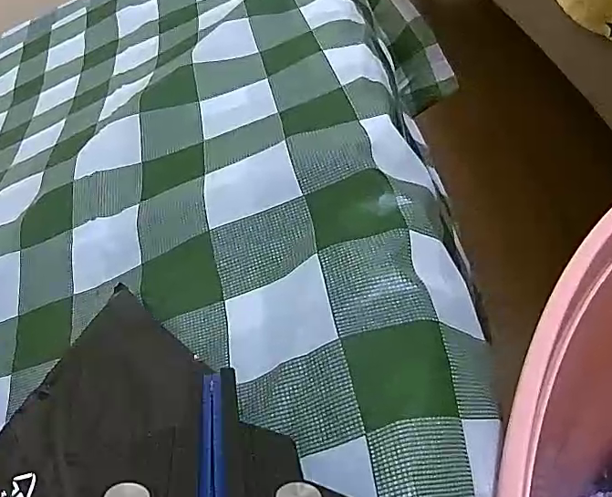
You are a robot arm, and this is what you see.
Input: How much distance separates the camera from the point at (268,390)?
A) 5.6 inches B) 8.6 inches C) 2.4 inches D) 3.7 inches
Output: A) 5.6 inches
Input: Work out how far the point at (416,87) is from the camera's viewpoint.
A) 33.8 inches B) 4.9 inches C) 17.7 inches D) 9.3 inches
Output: C) 17.7 inches
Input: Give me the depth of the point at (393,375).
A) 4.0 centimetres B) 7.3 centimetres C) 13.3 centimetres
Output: C) 13.3 centimetres
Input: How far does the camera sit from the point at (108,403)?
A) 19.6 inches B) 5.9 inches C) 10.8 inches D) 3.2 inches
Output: B) 5.9 inches
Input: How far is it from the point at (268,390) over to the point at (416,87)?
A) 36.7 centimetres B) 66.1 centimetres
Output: A) 36.7 centimetres
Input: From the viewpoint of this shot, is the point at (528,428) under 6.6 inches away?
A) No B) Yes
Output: B) Yes
